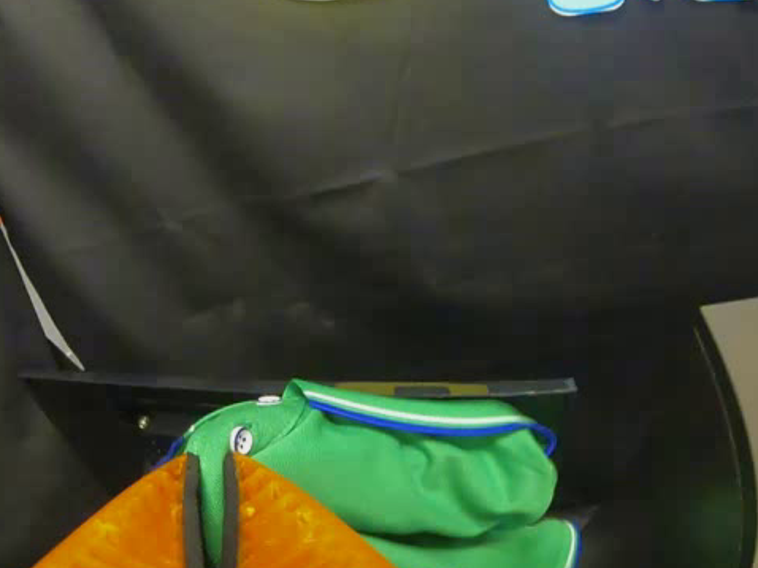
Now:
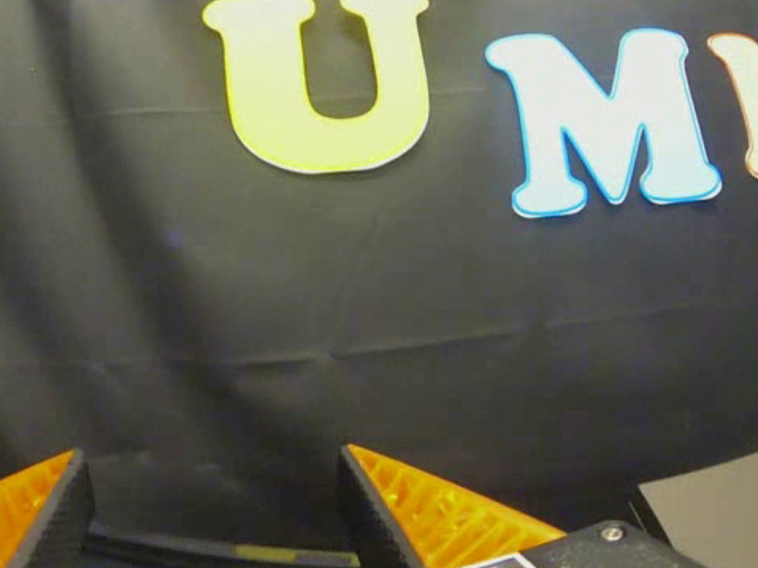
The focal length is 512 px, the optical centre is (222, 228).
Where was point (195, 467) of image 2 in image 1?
[291, 306]
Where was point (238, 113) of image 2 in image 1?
out of view
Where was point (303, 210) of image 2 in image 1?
[335, 37]
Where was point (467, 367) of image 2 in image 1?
[533, 178]
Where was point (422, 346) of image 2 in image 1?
[485, 160]
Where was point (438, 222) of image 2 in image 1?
[474, 34]
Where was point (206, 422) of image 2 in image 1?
[292, 260]
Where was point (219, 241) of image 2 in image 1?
[262, 83]
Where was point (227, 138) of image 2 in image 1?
out of view
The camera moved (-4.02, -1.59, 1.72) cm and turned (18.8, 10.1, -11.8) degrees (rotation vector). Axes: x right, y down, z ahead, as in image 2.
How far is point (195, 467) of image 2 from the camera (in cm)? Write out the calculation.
Same point in image 1: (291, 306)
Lens distortion: too large to triangulate
Depth: about 66.6 cm
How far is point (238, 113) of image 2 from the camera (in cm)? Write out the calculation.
Same point in image 1: out of view, so can't triangulate
Depth: about 68.4 cm
